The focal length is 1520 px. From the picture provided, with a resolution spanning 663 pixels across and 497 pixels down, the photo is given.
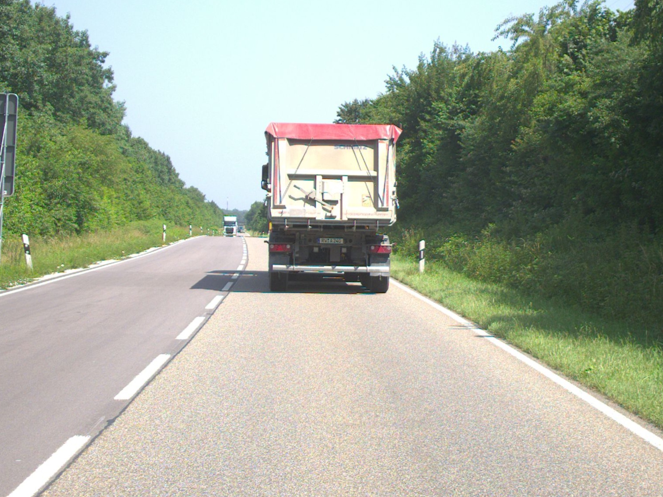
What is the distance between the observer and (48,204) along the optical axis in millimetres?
63266

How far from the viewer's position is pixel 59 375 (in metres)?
14.3

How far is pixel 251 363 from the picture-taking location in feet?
51.6

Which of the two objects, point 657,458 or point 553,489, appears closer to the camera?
point 553,489

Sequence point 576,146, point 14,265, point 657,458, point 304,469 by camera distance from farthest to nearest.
point 576,146 > point 14,265 > point 657,458 > point 304,469

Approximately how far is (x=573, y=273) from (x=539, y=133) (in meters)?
18.6

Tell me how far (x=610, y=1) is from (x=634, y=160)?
15383 mm

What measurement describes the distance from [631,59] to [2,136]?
15.5m

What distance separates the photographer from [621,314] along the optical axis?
22726 mm

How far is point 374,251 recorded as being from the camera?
29804 millimetres

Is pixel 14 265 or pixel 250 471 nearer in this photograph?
pixel 250 471

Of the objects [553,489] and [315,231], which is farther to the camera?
[315,231]

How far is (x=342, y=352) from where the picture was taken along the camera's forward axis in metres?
17.1

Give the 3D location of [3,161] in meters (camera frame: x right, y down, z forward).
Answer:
(-8.09, -2.14, 37.39)

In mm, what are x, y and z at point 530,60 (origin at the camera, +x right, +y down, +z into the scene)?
(6311, -5915, 47977)

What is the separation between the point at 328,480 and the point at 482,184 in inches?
1918

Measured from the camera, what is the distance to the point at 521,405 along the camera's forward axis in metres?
12.5

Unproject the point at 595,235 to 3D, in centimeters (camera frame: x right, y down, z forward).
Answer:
(579, -30, 3318)

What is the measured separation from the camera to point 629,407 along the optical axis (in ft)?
41.2

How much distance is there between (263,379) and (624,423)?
3.96 metres

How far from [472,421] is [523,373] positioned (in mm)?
3744

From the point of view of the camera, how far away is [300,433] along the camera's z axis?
1073 cm

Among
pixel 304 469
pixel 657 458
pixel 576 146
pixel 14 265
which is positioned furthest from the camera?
pixel 576 146
